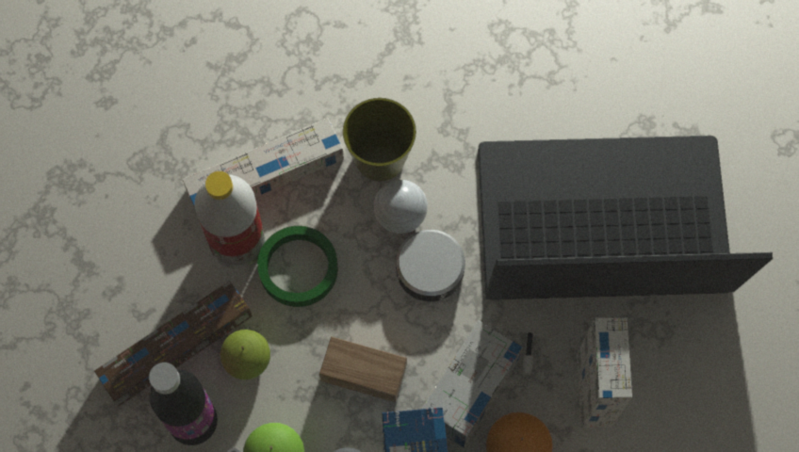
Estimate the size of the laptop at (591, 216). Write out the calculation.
Actual span ≈ 30.5 cm
Edge pixels: (481, 220), (724, 213)
Span in the image = √((724 - 481)² + (220 - 213)²) = 243 px
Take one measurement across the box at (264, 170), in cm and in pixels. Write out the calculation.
Actual span ≈ 5.7 cm
Edge pixels: (255, 148), (273, 189)
Span in the image = √((273 - 255)² + (189 - 148)²) = 45 px
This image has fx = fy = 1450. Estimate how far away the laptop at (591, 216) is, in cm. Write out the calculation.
Distance = focal length × actual span / span in the image = 1450 × 30.5 / 243 = 182.0 cm
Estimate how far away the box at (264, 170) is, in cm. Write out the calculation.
Distance = focal length × actual span / span in the image = 1450 × 5.7 / 45 = 183.7 cm
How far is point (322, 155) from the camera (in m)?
1.815
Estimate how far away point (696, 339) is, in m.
1.778
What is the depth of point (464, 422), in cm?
166.8
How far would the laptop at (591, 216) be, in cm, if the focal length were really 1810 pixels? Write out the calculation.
Distance = focal length × actual span / span in the image = 1810 × 30.5 / 243 = 227.2 cm
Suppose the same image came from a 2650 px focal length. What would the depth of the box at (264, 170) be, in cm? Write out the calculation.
Distance = focal length × actual span / span in the image = 2650 × 5.7 / 45 = 335.7 cm
